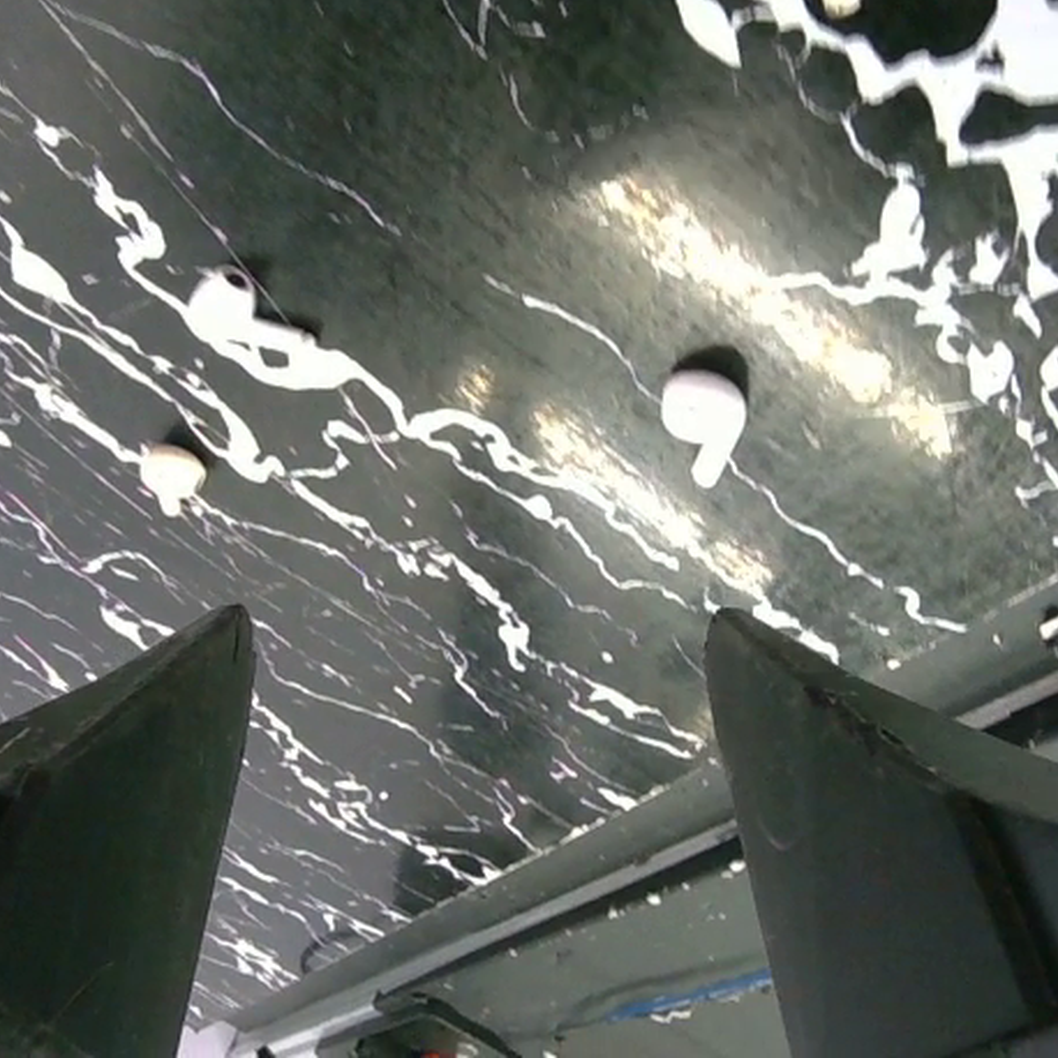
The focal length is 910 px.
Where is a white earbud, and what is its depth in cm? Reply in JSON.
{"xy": [703, 410], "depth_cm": 20.0}
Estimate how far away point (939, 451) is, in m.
0.20
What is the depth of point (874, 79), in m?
0.16
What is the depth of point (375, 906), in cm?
46.5
